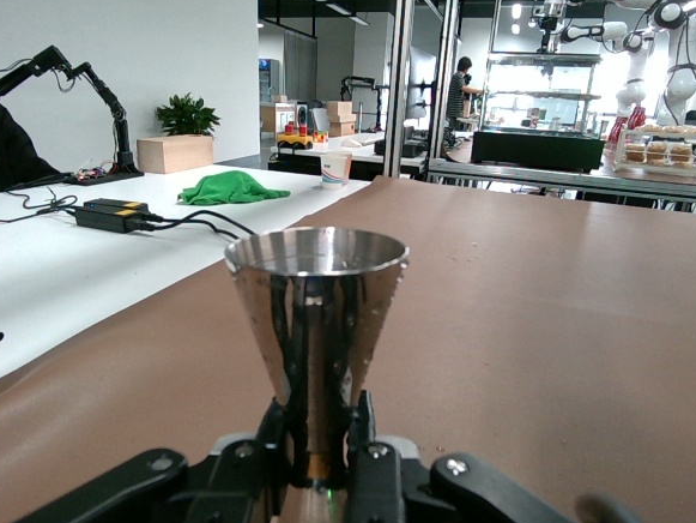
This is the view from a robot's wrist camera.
camera depth of the cup located at x=316, y=323 - 0.102 m
camera depth of point x=322, y=338 - 0.104 m
camera-to-point x=622, y=158 distance - 1.926 m
shallower of point x=500, y=137 and point x=285, y=325 - Point x=285, y=325
depth reading for point x=658, y=222 - 1.015 m
